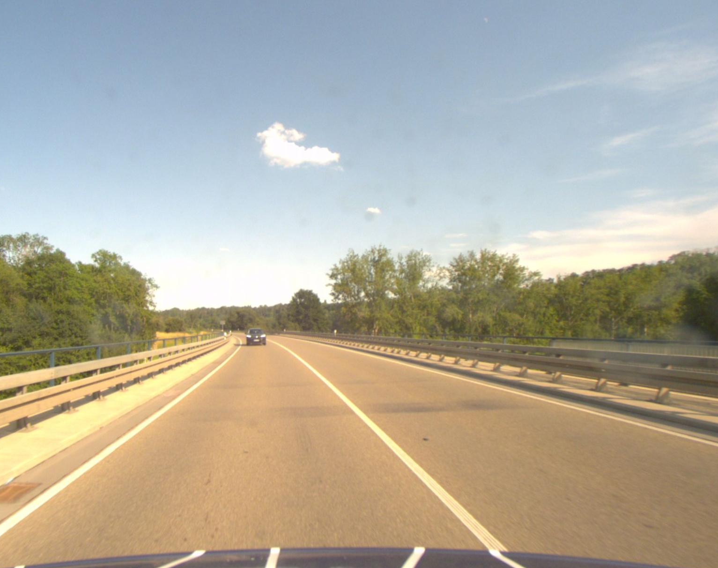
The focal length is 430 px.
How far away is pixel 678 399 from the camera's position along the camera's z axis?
7.47 metres

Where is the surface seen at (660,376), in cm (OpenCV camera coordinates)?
(566, 188, 948)

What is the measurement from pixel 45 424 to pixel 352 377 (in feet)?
30.4

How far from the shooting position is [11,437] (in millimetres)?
5081

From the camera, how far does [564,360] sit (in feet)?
34.3

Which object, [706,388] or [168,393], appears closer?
[706,388]

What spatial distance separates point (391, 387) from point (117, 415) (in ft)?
22.9

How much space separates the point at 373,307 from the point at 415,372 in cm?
6127

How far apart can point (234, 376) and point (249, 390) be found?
3534mm

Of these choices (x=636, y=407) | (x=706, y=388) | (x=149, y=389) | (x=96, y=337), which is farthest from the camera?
(x=96, y=337)

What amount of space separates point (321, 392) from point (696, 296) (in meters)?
24.6

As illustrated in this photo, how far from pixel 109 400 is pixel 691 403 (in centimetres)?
1050

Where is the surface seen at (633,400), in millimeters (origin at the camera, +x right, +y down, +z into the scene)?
(5186, 2331, 9360)

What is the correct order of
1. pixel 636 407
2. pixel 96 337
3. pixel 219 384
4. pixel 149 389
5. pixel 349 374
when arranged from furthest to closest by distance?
pixel 96 337 → pixel 349 374 → pixel 219 384 → pixel 149 389 → pixel 636 407

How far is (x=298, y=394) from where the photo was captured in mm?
10477

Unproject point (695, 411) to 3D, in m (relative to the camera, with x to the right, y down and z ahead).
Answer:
(5.51, 2.22, 8.28)

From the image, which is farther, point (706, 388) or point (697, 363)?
point (697, 363)

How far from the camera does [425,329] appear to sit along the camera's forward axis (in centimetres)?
8217

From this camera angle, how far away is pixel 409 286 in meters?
79.8

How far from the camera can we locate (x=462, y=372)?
567 inches

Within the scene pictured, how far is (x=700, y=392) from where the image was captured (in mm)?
7097

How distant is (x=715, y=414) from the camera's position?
26.5 feet

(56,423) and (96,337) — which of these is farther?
(96,337)
